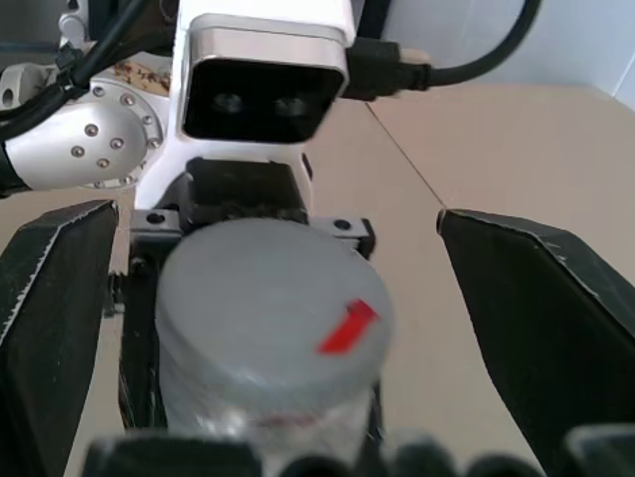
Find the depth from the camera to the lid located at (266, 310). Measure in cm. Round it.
9
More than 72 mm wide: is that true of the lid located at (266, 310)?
No
